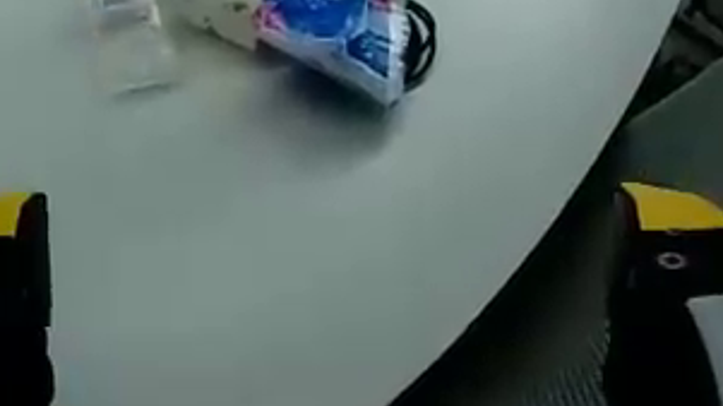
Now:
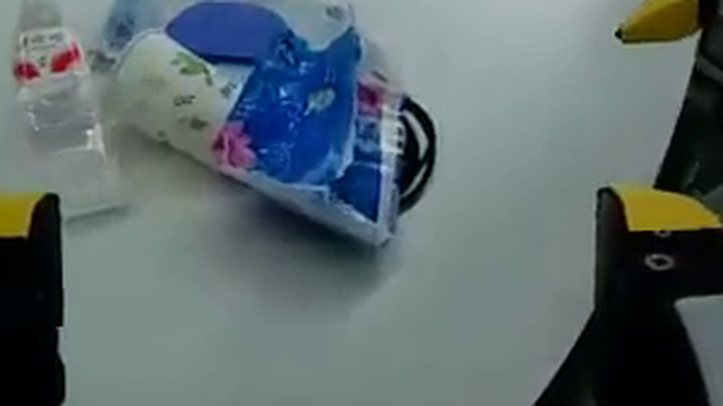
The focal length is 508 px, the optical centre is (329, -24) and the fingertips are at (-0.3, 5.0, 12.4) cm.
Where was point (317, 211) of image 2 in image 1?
[335, 66]
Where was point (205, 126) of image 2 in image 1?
[244, 7]
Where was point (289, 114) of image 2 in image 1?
[312, 1]
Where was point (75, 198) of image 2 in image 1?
[131, 73]
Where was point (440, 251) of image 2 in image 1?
[443, 123]
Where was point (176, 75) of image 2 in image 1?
out of view
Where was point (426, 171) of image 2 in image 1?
[429, 55]
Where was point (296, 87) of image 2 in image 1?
out of view
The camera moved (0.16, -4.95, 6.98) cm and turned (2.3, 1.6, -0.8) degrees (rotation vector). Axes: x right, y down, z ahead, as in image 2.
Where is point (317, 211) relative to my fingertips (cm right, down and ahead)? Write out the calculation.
Match in image 1: (335, 66)
Lens distortion: too large to triangulate
Estimated depth ≈ 23.7 cm
Right of the camera ≈ -0.6 cm
Down from the camera ≈ 11.8 cm
From the fingertips = (right, down, depth) - fingertips = (-0.6, 11.8, 23.7) - (-0.3, 5.0, 12.4) = (-0.3, 6.8, 11.3) cm
Between the fingers? no
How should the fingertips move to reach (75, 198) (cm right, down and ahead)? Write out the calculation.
Match in image 1: (131, 73)
Lens distortion: too large to triangulate
Estimated depth ≈ 24.3 cm
Right of the camera ≈ -14.4 cm
Down from the camera ≈ 12.6 cm
From the fingertips = (right, down, depth) - fingertips = (-14.4, 12.6, 24.3) - (-0.3, 5.0, 12.4) = (-14.1, 7.6, 11.9) cm
Between the fingers? no
